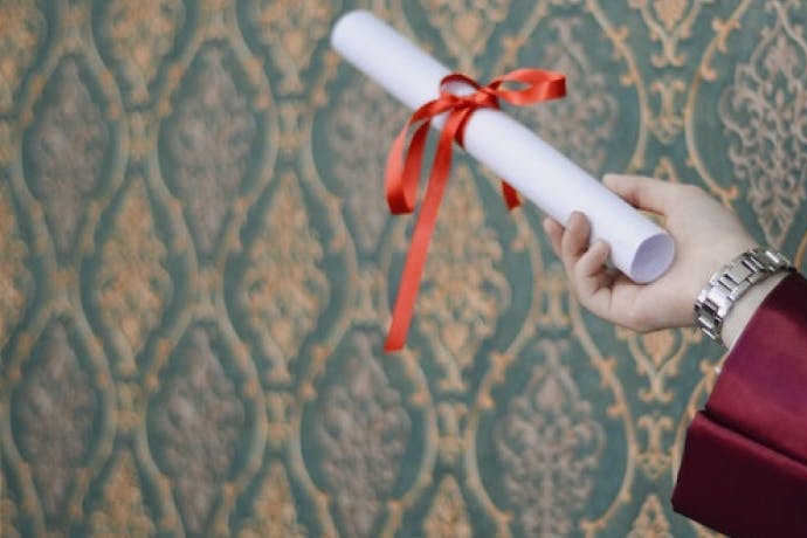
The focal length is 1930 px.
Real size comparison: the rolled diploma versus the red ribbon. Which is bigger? the rolled diploma
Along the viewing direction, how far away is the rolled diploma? 101.4 centimetres
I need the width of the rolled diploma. 2.7 centimetres
